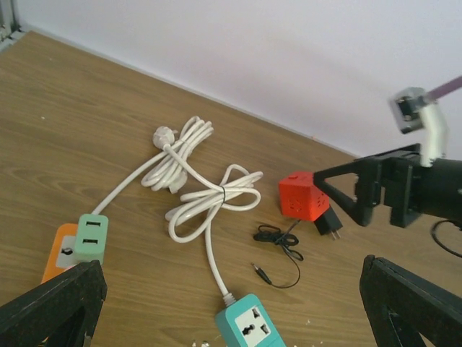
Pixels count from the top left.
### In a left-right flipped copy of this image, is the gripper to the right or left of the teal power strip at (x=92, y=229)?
left

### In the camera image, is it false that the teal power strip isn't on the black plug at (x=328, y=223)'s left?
yes

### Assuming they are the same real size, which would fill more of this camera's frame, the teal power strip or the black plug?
the teal power strip

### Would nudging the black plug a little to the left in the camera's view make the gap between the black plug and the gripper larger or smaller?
smaller

